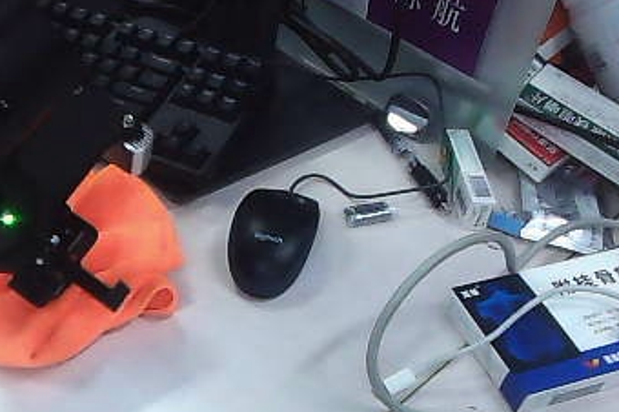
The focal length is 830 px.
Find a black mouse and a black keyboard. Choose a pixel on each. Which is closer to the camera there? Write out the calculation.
Black mouse: pixel (275, 221), depth: about 59.8 cm
Black keyboard: pixel (199, 92), depth: about 66.7 cm
Compare the depths: 59.8 < 66.7
Closer to the camera: black mouse
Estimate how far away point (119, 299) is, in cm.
46.1
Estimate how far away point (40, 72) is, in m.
0.386
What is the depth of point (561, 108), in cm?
66.2
